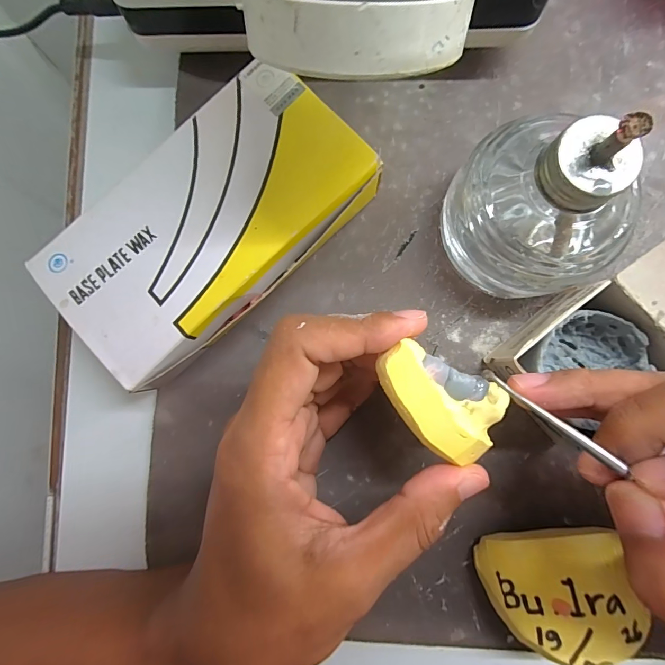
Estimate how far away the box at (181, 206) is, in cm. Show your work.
Endpoints: (80, 339), (334, 112)
Physical size ≈ 16.6 cm
Size in the image = √((334 − 80)² + (339 − 112)²) = 341 px
Focal length ≈ 370 px
Distance = focal length × physical size ÷ size in the image = 370 × 16.6 ÷ 341 = 18.0 cm
